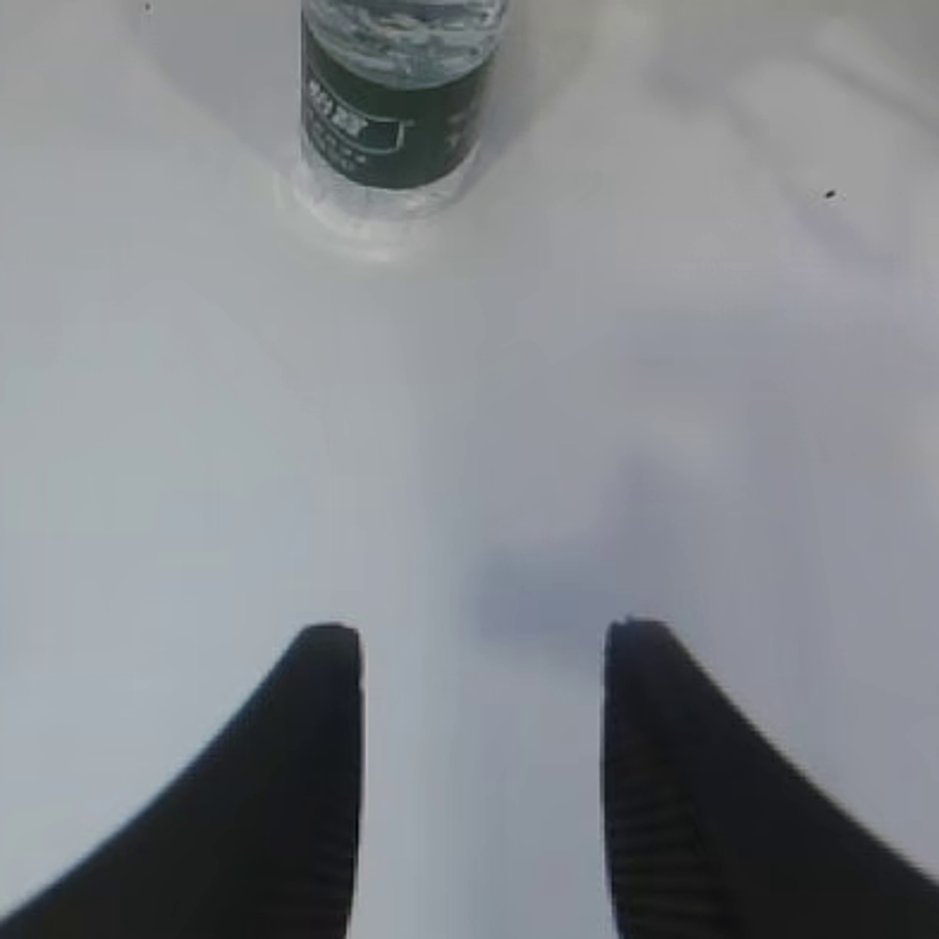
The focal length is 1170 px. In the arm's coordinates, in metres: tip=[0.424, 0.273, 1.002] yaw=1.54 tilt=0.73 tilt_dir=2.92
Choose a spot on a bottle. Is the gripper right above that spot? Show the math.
Bottle: at (409, 32)
Going straight down, the gripper lands at: (331, 784)
Gap right in the picture ≈ 0.005 m
Gap up in the picture ≈ 0.184 m
Picture right, in the arm's axes = (cos(yaw), sin(yaw)) = (cos(1.54), sin(1.54)) = (0.031, 1.000)
Picture up, in the arm's axes = (-sin(yaw), cos(yaw)) = (-1.000, 0.031)
Move = gap right × picture right + gap up × picture up = 0.005 × (0.031, 1.000) + 0.184 × (-1.000, 0.031) = (-0.184, 0.011) m
Target = tip + move = (0.424, 0.273) + (-0.184, 0.011) = (0.240, 0.284) m
Length of the move = √((-0.184)² + 0.011²) = 0.184 m
Lined up (within 0.02 m)? 0.184 ≥ 0.02, so no
